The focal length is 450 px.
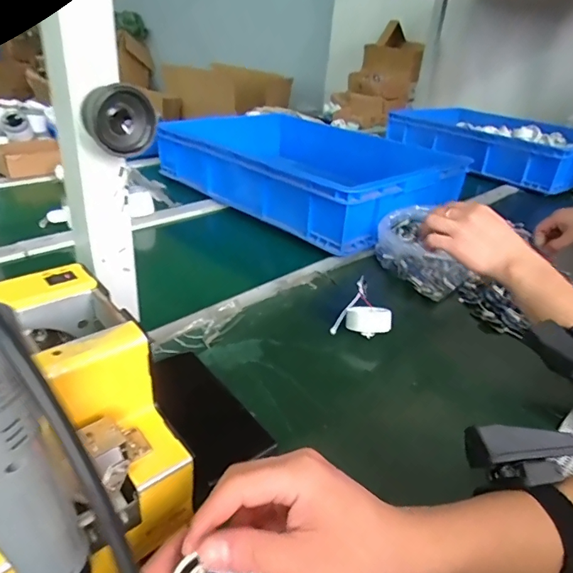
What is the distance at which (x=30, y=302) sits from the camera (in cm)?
32.5

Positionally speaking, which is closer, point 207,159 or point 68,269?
point 68,269

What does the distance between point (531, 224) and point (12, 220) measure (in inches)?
50.55

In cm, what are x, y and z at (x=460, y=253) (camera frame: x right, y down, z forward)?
(21.5, -4.1, 55.1)

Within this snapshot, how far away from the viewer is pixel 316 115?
2.052m

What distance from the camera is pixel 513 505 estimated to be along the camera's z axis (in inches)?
11.44

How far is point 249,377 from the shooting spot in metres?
0.483

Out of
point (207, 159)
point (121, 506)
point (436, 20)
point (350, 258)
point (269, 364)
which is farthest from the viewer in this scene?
point (436, 20)

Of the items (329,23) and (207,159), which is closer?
(207,159)

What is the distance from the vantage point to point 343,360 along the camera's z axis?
0.536 metres

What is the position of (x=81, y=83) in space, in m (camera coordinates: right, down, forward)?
(-0.156, -0.155, 0.339)

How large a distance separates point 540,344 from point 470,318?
0.196 m

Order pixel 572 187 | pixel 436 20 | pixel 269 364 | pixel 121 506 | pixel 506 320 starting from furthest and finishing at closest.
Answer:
1. pixel 436 20
2. pixel 572 187
3. pixel 506 320
4. pixel 269 364
5. pixel 121 506

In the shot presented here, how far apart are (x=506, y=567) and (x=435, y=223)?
0.381m

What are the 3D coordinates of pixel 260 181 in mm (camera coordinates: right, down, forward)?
(-48, -192, 814)

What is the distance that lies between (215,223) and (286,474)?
72.7 centimetres

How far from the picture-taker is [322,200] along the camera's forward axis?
730mm

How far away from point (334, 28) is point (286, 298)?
2464mm

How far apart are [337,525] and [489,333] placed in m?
0.457

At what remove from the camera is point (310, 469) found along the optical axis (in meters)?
0.260

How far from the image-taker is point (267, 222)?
840mm

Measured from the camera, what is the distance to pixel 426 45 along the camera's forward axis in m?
2.050

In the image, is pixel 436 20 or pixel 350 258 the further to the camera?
pixel 436 20
